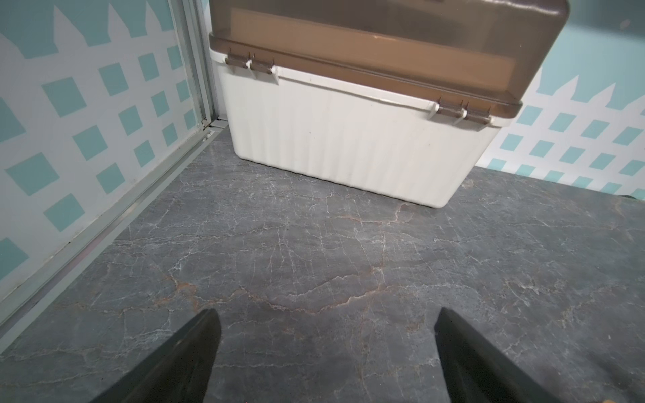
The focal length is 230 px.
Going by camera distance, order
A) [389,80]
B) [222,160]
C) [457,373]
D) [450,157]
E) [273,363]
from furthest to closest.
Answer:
[222,160]
[450,157]
[389,80]
[273,363]
[457,373]

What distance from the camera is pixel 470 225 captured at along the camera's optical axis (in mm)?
294

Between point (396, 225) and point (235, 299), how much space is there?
19.0 cm

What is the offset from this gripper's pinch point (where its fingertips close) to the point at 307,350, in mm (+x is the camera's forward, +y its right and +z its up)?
(76, -14, -60)

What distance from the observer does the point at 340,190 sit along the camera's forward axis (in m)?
0.31

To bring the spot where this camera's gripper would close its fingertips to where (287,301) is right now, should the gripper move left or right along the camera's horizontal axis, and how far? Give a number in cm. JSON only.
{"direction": "left", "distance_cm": 3.3}

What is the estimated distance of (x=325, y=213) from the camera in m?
0.27

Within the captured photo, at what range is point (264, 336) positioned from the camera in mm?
174

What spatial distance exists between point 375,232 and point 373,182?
64mm

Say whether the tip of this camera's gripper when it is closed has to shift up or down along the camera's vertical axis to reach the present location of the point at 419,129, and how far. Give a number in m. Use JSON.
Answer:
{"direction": "up", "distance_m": 0.114}

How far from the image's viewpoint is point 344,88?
22.1 cm

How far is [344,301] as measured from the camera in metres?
0.20

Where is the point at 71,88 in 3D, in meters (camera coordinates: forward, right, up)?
(0.231, -0.261, 0.103)

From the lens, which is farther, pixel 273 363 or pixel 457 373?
pixel 273 363

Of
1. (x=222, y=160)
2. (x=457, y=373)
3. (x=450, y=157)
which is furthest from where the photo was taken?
(x=222, y=160)

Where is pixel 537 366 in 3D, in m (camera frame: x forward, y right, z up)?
(0.186, 0.175, -0.133)

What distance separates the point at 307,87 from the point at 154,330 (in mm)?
234

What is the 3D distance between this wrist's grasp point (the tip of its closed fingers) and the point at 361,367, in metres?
0.10

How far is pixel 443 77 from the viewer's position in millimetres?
215

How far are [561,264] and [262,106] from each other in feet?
1.30

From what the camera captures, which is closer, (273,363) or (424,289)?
(273,363)

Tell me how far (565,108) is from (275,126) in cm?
46.9

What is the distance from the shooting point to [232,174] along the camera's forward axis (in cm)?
30.1

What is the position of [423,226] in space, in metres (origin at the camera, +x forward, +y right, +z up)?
(0.282, 0.122, -0.036)

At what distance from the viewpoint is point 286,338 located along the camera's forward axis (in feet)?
0.57

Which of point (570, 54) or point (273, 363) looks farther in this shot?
point (570, 54)

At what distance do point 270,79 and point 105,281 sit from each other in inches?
8.82
